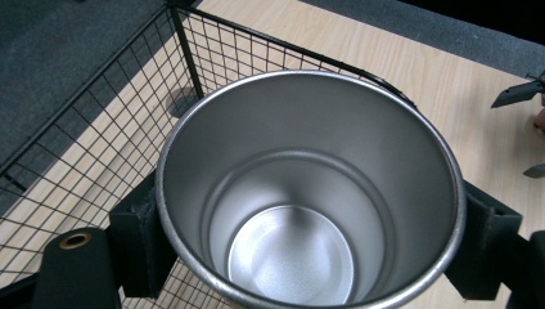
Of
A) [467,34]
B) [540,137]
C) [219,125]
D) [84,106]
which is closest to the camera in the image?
[219,125]

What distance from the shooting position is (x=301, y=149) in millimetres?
106

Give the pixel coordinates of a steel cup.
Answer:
(309,193)

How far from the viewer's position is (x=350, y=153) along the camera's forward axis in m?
0.100

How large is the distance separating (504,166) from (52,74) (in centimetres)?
136.6

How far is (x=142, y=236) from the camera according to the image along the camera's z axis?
0.208 feet

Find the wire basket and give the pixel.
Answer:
(97,121)

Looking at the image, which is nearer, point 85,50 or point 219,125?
point 219,125

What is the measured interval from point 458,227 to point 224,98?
6.6 cm

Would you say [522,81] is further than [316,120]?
Yes

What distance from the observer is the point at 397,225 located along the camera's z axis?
8.6 centimetres

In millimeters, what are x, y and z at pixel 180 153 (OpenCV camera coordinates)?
(-24, 0, 74)

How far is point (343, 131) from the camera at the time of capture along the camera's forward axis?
0.096 meters

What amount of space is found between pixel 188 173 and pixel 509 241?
0.081m

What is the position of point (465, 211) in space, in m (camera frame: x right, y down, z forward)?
(0.043, 0.013, 0.061)

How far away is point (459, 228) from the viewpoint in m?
0.059

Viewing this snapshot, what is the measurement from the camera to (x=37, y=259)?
0.874 feet

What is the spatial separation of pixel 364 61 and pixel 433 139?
1.175 feet

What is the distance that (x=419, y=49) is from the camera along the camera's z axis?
409mm
